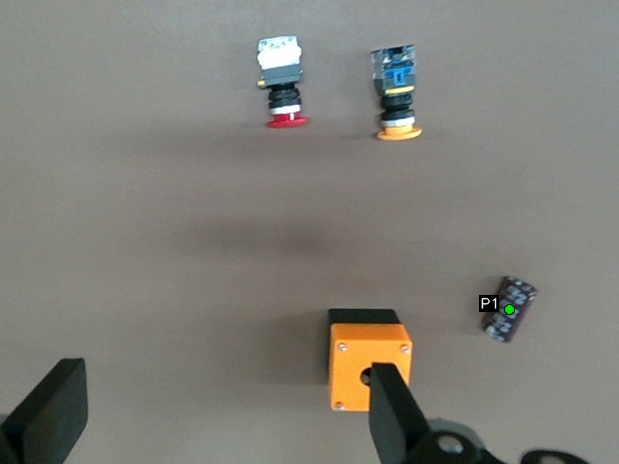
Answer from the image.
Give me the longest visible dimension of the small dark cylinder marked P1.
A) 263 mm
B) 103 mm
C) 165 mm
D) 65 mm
D
